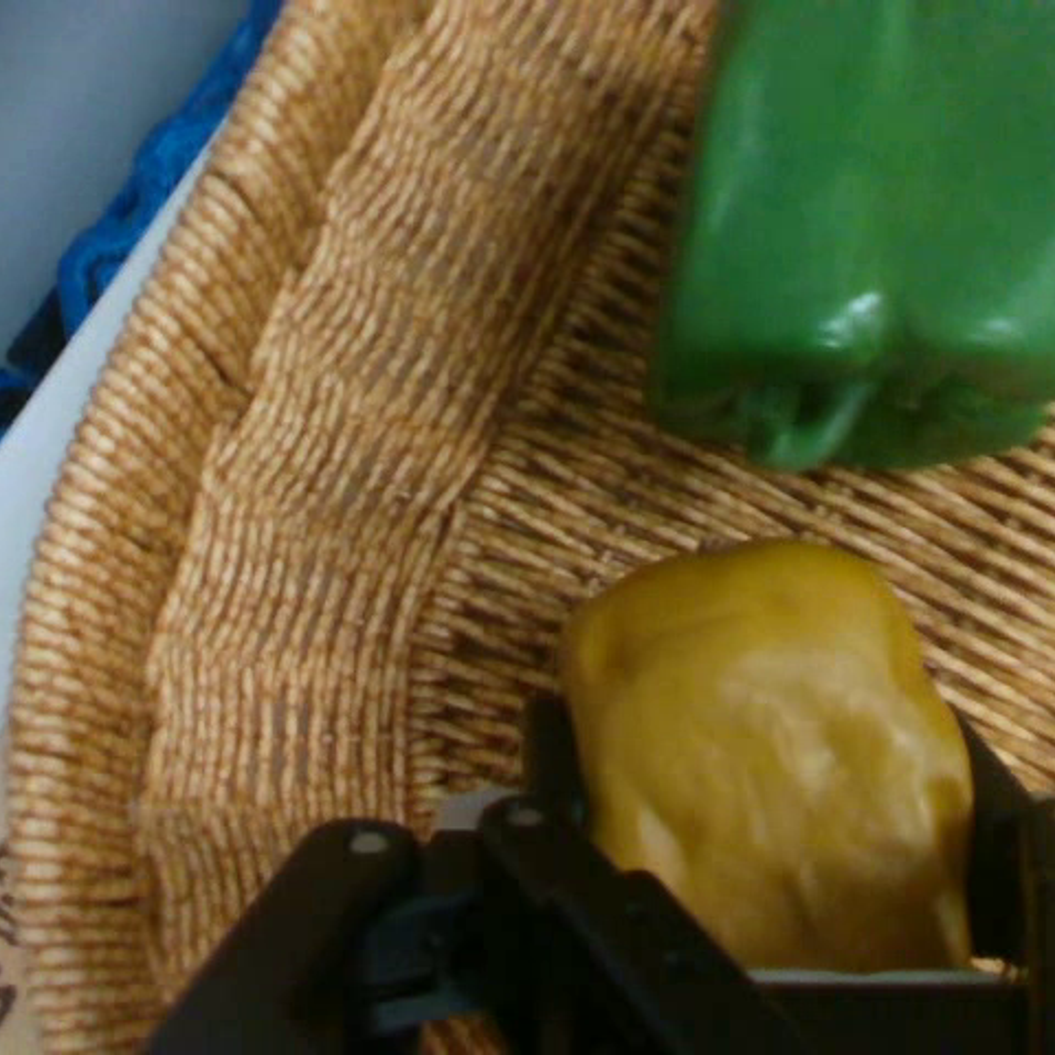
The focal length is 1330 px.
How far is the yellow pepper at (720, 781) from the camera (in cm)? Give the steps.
Real size ≈ 4.4 cm
Opposite edges: (591, 807), (961, 733)
Size in pixels = √((961 - 591)² + (807 - 733)²) = 377 px
Distance from the camera = focal length · real size / size in pixels = 1330 · 4.4 / 377 = 15.5 cm
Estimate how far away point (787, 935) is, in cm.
14.8
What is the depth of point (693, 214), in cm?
19.6
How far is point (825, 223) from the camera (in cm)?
19.0
